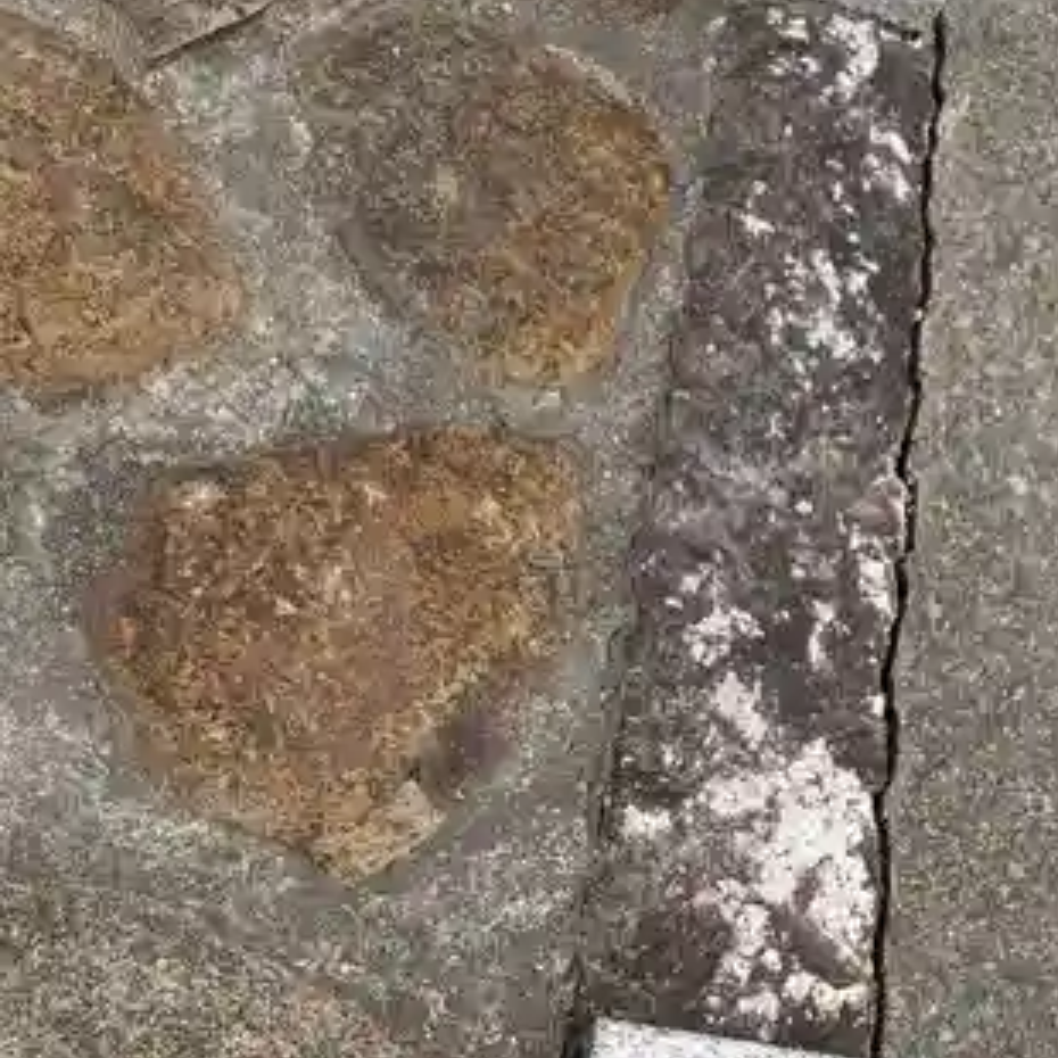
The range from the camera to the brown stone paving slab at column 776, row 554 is 1.26 metres.
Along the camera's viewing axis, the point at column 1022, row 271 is 1.35 metres out.
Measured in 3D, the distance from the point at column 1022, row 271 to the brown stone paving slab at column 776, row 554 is 0.18 metres.
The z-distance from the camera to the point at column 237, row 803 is 1.14 metres.
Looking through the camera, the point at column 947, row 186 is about 1.36 metres away.
